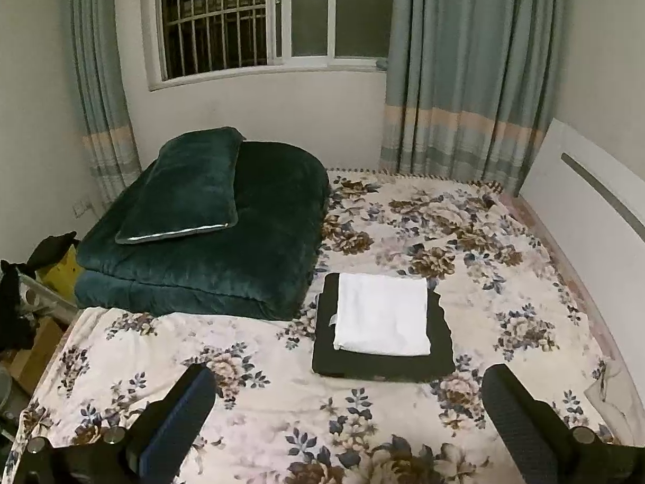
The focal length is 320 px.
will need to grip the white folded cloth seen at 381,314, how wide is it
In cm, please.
Looks like 19.8 centimetres.

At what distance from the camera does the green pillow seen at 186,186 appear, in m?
Somewhere near 0.918 metres.

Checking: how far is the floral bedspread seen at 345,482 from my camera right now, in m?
Around 0.545 metres.

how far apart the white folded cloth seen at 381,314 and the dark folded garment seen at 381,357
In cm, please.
About 9.4 centimetres, straight-line.

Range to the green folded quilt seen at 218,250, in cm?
84.7 centimetres or so.

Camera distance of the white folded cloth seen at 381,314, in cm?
Somewhere near 70.2 centimetres.

